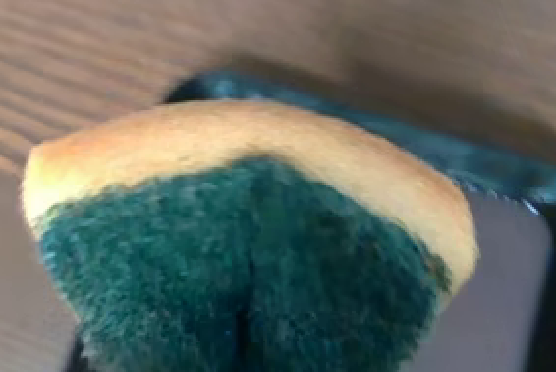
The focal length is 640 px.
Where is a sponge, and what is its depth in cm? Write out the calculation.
Location: (256, 239)
Endpoints: (92, 360), (373, 135)
Size in pixels = √((373 - 92)² + (360 - 135)²) = 360 px
Actual size ≈ 4.4 cm
Depth = focal length × actual size / size in pixels = 640 × 4.4 / 360 = 7.8 cm
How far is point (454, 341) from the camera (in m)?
0.275
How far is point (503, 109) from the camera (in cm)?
29.8
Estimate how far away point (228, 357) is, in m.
0.074
